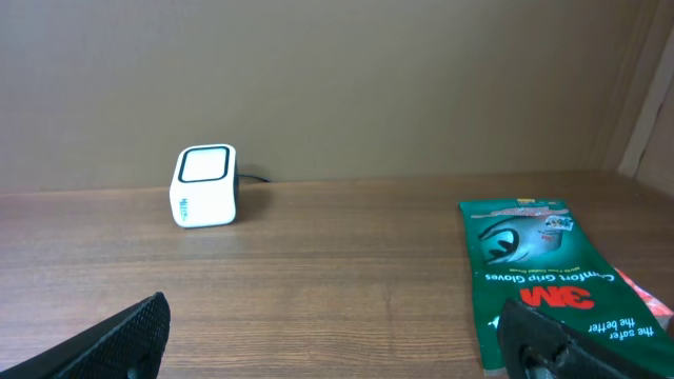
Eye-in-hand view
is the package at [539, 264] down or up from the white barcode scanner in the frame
down
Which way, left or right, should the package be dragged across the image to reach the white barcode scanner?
left
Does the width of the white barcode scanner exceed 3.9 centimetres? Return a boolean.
true
